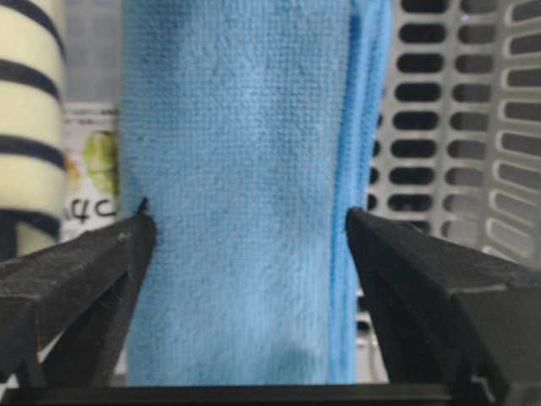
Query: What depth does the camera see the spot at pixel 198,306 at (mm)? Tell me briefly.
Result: In camera coordinates, the spot at pixel 198,306 has a depth of 149 millimetres.
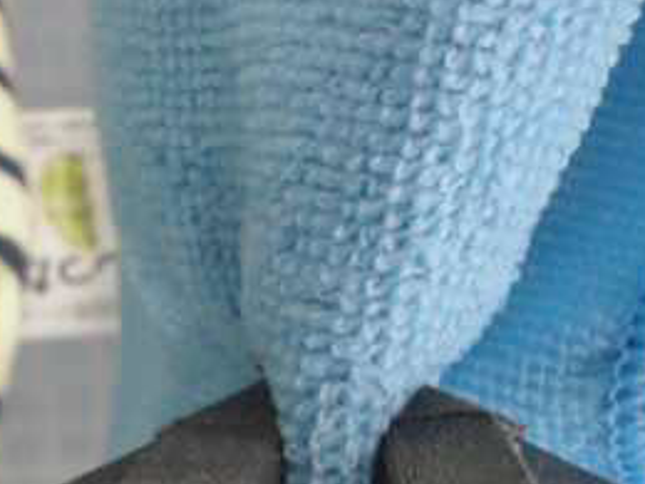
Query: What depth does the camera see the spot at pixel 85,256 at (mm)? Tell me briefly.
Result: In camera coordinates, the spot at pixel 85,256 has a depth of 391 millimetres.
